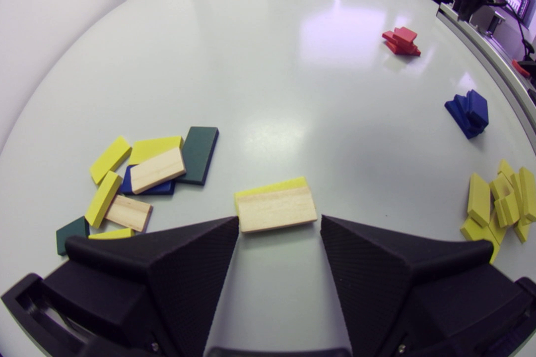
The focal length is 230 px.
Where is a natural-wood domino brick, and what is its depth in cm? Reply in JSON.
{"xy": [276, 210], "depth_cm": 11.9}
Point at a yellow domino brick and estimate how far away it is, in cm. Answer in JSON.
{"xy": [268, 187], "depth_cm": 12.4}
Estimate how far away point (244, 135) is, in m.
0.153
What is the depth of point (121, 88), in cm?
19.3
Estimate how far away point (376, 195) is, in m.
0.128
